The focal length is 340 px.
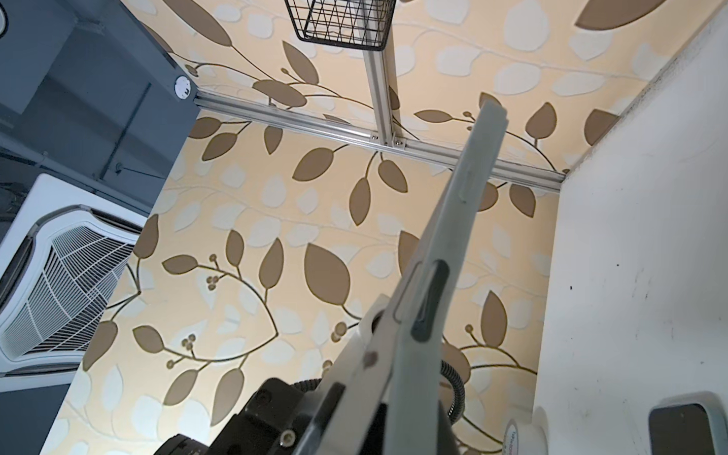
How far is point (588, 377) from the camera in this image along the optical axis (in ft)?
1.392

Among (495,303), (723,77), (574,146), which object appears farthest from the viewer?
(495,303)

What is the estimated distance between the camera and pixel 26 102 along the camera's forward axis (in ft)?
6.370

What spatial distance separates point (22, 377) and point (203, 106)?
1843 mm

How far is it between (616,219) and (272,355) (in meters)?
0.699

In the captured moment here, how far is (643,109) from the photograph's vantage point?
1.396 feet

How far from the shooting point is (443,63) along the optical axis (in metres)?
0.568

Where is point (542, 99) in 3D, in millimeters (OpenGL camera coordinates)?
(313, 211, -560)

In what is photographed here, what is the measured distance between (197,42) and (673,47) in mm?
856

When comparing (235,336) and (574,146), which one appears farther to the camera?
(235,336)

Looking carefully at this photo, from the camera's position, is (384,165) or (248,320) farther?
(384,165)

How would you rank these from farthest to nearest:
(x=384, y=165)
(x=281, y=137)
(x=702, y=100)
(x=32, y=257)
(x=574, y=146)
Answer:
(x=32, y=257)
(x=281, y=137)
(x=384, y=165)
(x=574, y=146)
(x=702, y=100)

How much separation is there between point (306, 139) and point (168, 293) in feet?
1.547

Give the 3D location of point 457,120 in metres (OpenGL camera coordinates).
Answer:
(0.202, 0.211, -0.700)

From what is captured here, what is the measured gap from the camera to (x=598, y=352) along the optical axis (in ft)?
1.351

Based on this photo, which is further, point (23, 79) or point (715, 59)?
point (23, 79)

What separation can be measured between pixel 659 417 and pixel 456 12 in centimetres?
50.5

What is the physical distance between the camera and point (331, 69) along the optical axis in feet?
2.280

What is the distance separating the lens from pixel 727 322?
23.3 cm

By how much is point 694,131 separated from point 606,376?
0.916 feet

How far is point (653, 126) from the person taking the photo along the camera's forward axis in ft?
1.288

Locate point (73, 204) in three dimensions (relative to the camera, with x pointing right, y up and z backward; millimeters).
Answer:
(-1470, 114, -1961)

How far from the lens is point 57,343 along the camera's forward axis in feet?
6.679
